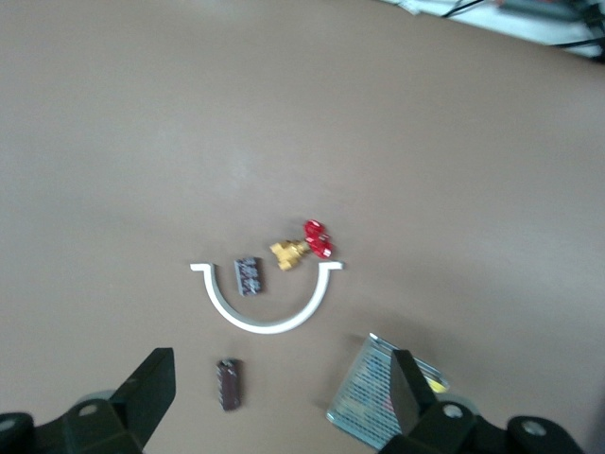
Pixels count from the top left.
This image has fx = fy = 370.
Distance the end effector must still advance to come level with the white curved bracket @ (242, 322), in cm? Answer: 31.5 cm
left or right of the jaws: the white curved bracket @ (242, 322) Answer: left
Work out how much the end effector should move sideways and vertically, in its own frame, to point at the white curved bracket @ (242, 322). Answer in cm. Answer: left by 7.4 cm, down by 8.6 cm
